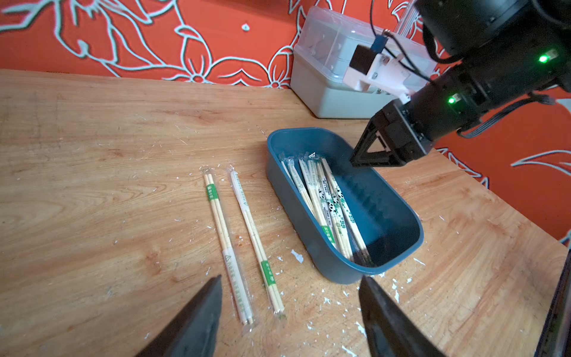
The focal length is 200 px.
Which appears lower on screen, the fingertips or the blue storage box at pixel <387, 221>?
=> the fingertips
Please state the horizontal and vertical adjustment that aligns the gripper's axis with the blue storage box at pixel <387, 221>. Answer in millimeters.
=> 158 mm to the right / 118 mm down
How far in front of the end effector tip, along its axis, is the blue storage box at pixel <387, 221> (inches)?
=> 7.4 in
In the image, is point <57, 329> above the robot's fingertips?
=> no
